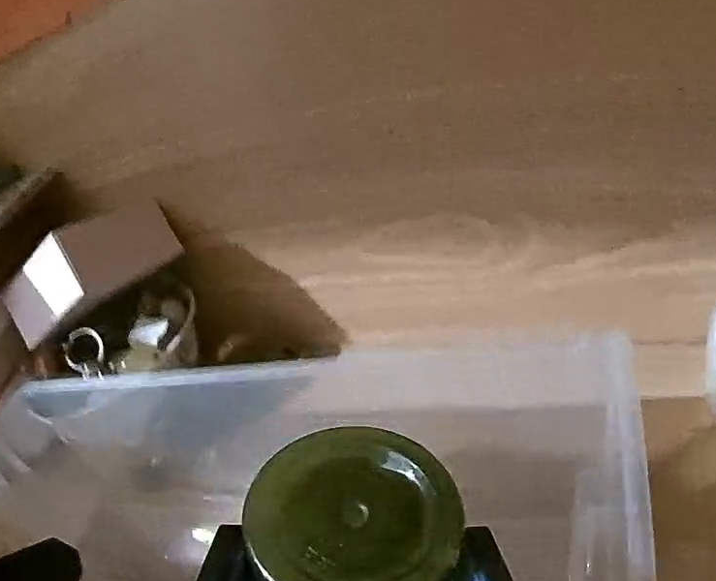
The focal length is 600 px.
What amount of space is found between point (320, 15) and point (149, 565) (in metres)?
0.25

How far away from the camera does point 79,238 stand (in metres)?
0.26

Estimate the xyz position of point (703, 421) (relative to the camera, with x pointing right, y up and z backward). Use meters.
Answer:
(0.147, -0.050, -0.219)

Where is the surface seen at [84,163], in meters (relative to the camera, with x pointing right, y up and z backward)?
(-0.149, 0.076, -0.303)

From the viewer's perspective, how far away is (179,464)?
0.26m

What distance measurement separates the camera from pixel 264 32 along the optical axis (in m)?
0.24

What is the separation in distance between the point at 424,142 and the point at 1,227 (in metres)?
0.22

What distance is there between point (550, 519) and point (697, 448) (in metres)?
0.07

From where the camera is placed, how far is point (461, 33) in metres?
0.21

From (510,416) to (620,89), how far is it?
13.2 centimetres

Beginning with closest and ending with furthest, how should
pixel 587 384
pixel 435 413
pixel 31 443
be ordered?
pixel 587 384 → pixel 435 413 → pixel 31 443

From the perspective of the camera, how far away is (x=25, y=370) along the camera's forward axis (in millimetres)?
299

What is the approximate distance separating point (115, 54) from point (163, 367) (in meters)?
0.16

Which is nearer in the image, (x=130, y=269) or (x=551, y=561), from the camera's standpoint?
(x=551, y=561)

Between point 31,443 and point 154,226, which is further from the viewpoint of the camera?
point 154,226

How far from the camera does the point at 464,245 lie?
0.882 ft

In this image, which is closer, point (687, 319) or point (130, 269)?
point (687, 319)

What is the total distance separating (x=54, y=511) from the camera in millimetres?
251

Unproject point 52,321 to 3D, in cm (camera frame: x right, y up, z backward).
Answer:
(-15.0, -1.0, -26.7)

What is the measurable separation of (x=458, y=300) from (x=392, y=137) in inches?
3.40

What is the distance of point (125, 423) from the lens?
245 millimetres

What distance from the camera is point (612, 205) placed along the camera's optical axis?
23.5cm

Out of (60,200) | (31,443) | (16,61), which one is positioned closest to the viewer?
(31,443)
